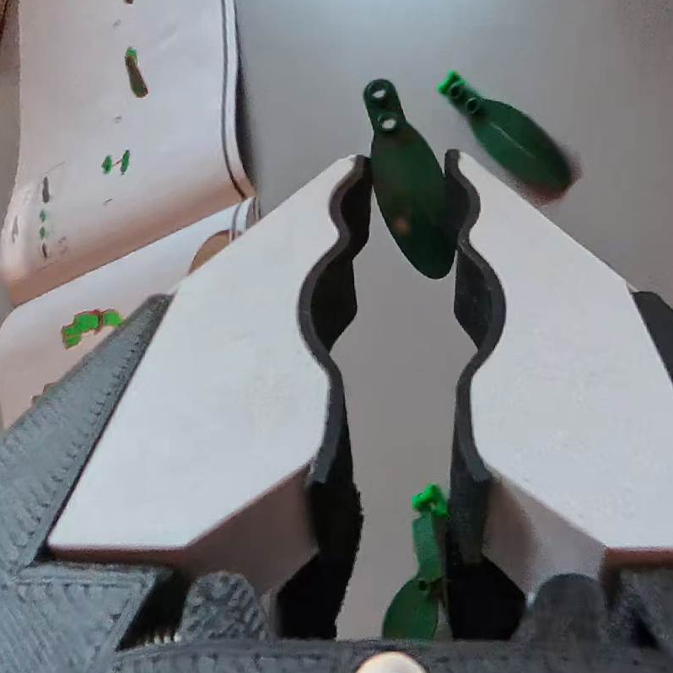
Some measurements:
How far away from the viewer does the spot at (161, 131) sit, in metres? Around 0.300 m.
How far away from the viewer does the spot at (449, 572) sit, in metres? Around 0.197 m.
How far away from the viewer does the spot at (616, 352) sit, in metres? Around 0.083 m.
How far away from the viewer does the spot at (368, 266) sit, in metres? Around 0.231 m.
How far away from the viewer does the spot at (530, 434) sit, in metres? Around 0.075 m.
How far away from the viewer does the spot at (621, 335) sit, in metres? Around 0.085 m.
